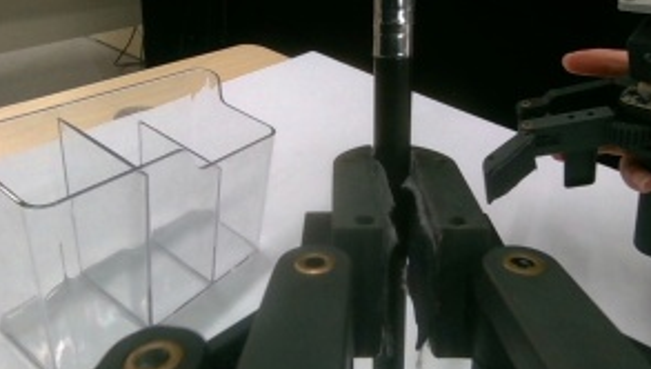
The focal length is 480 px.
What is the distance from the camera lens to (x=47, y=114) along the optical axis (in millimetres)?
209

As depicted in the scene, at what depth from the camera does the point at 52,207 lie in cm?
16.4

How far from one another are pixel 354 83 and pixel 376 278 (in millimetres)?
493

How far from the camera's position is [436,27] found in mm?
1082

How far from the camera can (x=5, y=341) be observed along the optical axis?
0.230 metres

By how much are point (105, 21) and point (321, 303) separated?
181.8 centimetres

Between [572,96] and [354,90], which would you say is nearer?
[572,96]

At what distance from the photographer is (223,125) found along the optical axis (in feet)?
0.904

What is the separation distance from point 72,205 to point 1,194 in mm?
23

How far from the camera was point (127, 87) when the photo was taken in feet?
0.784

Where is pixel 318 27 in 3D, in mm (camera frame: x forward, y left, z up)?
(1274, 17, 420)

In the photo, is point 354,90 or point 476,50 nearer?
point 354,90

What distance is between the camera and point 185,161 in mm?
206

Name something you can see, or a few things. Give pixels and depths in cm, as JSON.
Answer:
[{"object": "organizer", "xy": [112, 214], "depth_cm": 18.7}, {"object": "pen", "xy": [389, 92], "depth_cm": 9.4}]

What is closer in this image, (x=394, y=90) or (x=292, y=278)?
(x=292, y=278)

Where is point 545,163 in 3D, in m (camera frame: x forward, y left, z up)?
(0.465, -0.217, 0.021)

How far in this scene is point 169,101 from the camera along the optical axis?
0.864 ft

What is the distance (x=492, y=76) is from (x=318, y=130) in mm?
756
